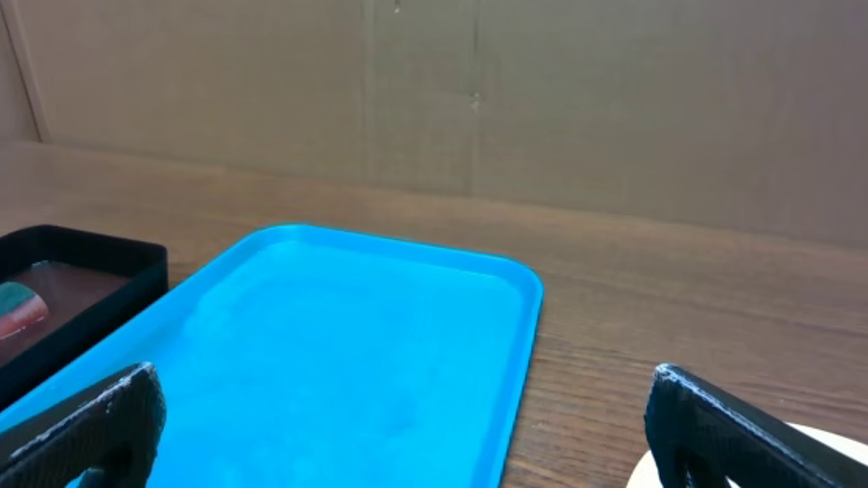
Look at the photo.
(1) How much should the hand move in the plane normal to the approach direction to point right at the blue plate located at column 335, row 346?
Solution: left by 5.2 centimeters, down by 18.4 centimeters
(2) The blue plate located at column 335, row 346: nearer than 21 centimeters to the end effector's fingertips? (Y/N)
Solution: N
